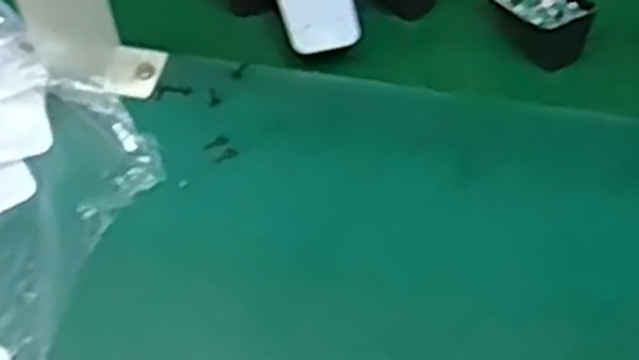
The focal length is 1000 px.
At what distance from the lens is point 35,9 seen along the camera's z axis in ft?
1.959

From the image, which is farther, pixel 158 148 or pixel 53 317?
pixel 158 148

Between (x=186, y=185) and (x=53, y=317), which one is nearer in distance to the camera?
(x=53, y=317)

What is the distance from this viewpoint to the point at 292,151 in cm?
60.3

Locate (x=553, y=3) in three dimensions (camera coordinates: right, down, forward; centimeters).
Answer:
(15.2, -11.4, 64.6)

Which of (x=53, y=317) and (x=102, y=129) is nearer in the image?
(x=53, y=317)

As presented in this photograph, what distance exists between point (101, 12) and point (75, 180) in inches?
4.36

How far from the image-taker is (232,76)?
63.6cm

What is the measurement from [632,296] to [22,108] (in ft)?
1.223

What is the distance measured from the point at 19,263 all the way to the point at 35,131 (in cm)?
9.2

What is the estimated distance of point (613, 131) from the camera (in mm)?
596

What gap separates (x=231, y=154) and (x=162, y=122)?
0.048 metres

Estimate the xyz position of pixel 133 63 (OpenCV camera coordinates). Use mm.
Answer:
(-118, -74, 648)

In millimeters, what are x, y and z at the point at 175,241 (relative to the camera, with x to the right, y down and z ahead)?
(-81, 35, 564)

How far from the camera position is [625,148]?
0.588 meters

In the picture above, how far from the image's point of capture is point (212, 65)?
0.644 meters

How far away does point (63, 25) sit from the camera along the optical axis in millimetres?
613

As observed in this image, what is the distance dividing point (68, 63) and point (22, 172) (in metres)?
0.075

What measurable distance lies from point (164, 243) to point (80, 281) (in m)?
0.050

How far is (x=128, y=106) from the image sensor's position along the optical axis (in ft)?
2.020

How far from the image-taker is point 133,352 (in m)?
0.518
